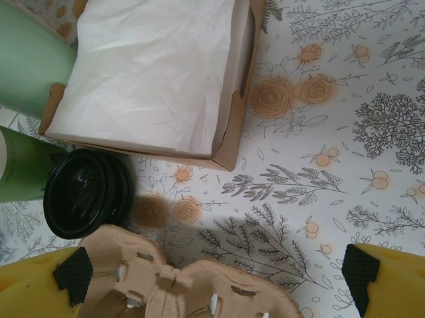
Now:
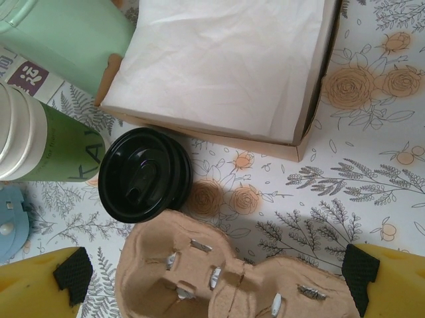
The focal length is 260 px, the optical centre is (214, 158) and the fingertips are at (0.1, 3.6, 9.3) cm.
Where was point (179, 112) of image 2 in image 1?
[116, 134]
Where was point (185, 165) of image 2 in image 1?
[122, 182]
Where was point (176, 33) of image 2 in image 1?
[112, 60]
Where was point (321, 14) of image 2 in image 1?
[229, 36]
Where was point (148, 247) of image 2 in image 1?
[94, 261]
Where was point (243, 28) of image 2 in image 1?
[169, 52]
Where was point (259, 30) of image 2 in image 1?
[182, 52]
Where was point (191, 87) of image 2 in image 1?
[126, 110]
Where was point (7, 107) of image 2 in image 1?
out of view
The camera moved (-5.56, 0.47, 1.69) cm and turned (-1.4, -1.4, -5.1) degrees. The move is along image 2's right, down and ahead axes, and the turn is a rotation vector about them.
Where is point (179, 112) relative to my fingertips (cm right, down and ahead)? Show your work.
In image 1: (116, 134)
Lens distortion: small
With the camera's turn undone = (116, 134) rotated by (1.4, 1.4, 5.1) degrees = (126, 120)
Parallax in x = 126 - 179 = -53 px
Pixels from centre = 126 - 214 = -88 px
Depth = (focal length × move right - pixels from centre × move ahead) / parallax = (260 × (-5.56) - (-88) × 1.69) / (-53) = (-1445.6 - (-148.72)) / (-53) = -1296.88 / (-53) = 24.5 cm
Right of the camera = (x - centre x) × depth / focal length = (179 - 214) × 24.5 / 260 = -3.3 cm
Down from the camera = (y - centre y) × depth / focal length = (112 - 158) × 24.5 / 260 = -4.3 cm
From the fingertips = (right, down, depth) - fingertips = (-3.3, -4.3, 24.5) - (0.1, 3.6, 9.3) = (-3.4, -7.9, 15.2) cm
Would closing now pinch that exact spot? no
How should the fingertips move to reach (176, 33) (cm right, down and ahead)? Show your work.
In image 1: (112, 60)
Lens distortion: small
With the camera's turn undone = (112, 60) rotated by (1.4, 1.4, 5.1) degrees = (128, 45)
Parallax in x = 128 - 176 = -48 px
Pixels from centre = 128 - 214 = -86 px
Depth = (focal length × move right - pixels from centre × move ahead) / parallax = (260 × (-5.56) - (-86) × 1.69) / (-48) = (-1445.6 - (-145.34)) / (-48) = -1300.26 / (-48) = 27.1 cm
Right of the camera ≈ -3.9 cm
Down from the camera ≈ -13.2 cm
From the fingertips = (right, down, depth) - fingertips = (-3.9, -13.2, 27.1) - (0.1, 3.6, 9.3) = (-4.0, -16.8, 17.8) cm
Would closing now pinch that exact spot? no
